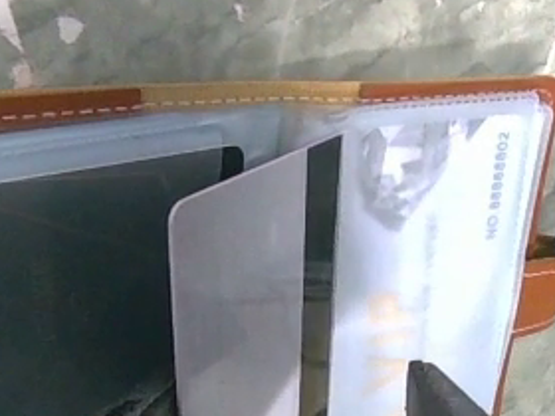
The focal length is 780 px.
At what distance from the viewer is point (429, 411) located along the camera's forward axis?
11.9 centimetres

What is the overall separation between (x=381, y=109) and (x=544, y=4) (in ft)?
0.196

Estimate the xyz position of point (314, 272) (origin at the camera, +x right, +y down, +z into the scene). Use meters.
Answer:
(0.007, 0.013, 0.150)

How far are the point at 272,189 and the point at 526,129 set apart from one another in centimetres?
6.5

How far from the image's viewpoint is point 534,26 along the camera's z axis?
0.184m

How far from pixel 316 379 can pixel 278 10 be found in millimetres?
73

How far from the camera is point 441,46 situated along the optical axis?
0.558ft

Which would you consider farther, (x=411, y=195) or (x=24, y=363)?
(x=411, y=195)

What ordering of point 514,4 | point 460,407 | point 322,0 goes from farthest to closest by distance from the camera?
point 514,4
point 322,0
point 460,407

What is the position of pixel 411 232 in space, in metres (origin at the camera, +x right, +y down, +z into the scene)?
(0.028, 0.005, 0.163)

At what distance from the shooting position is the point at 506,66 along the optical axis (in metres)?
0.183

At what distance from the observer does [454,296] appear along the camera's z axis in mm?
176

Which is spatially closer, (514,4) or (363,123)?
(363,123)

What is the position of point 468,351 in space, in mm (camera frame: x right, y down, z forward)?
(47, 35, 185)

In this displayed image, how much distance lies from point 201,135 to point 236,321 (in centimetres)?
3.2

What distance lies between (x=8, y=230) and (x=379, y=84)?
0.078 metres

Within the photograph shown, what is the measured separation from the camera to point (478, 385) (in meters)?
0.191

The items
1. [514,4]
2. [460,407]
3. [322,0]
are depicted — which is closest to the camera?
[460,407]

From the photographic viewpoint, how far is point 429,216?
164mm

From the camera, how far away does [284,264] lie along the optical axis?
0.464 ft

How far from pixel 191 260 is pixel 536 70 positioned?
0.112 metres

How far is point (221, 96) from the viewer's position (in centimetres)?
14.1
